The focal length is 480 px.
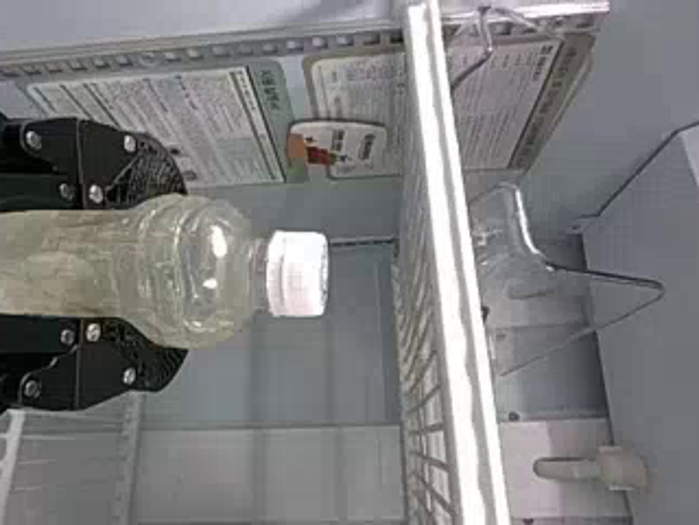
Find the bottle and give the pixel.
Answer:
(195,267)

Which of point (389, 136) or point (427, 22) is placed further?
point (389, 136)

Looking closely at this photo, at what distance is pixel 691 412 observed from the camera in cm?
34.2

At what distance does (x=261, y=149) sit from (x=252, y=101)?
5.4cm

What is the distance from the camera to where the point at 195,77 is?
28.2 centimetres

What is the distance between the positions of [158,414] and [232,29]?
1.309 ft

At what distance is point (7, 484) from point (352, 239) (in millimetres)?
351

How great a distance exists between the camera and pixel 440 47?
202mm

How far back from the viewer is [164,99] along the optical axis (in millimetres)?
299

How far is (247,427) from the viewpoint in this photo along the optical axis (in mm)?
489

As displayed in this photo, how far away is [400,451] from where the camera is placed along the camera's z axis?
46.0cm

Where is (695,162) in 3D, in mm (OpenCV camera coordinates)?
(241, -69, 333)

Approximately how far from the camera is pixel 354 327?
522 mm

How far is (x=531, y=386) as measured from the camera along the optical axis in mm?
485

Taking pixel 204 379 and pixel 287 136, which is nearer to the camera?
pixel 287 136

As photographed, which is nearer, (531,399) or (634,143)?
(634,143)

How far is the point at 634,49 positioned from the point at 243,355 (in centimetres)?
43.2

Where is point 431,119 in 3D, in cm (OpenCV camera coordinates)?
(3.2, -5.7, 18.9)
